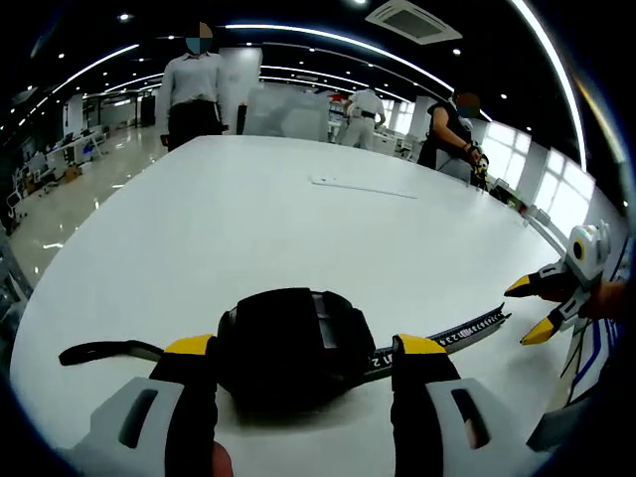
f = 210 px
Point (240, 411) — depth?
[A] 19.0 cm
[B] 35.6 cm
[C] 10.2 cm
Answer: [C]
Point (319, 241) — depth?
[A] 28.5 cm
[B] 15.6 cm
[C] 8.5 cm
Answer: [A]
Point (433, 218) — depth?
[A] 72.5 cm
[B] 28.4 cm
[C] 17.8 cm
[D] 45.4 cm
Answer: [D]
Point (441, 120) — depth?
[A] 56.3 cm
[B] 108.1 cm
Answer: [B]
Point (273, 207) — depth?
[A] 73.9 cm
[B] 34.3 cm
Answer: [B]
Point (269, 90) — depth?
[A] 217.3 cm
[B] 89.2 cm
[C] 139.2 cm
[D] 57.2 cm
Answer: [B]
